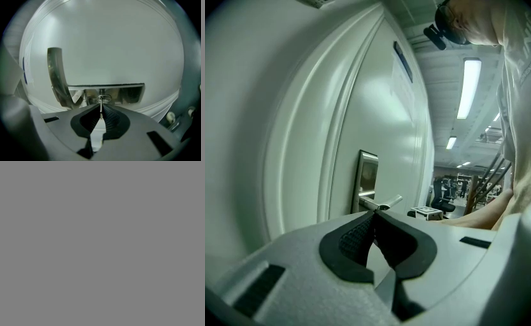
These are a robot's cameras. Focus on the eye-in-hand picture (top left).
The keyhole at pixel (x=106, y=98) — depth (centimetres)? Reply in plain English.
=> The camera sees the keyhole at pixel (x=106, y=98) at a depth of 13.0 cm.
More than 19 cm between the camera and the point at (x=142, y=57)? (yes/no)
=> No
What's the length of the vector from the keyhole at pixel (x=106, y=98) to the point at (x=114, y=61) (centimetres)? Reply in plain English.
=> The Euclidean distance from the keyhole at pixel (x=106, y=98) to the point at (x=114, y=61) measures 9.9 cm.
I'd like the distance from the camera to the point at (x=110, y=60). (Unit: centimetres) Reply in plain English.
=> The distance between the camera and the point at (x=110, y=60) comes out to 10.6 cm.
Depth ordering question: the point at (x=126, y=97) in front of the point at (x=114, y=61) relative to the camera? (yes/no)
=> No
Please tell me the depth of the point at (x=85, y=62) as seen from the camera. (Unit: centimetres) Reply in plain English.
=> The point at (x=85, y=62) sits 10.8 cm from the camera.
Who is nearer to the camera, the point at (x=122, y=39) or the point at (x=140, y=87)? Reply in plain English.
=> Depth-wise, of the point at (x=122, y=39) and the point at (x=140, y=87), the nearer is the point at (x=122, y=39).
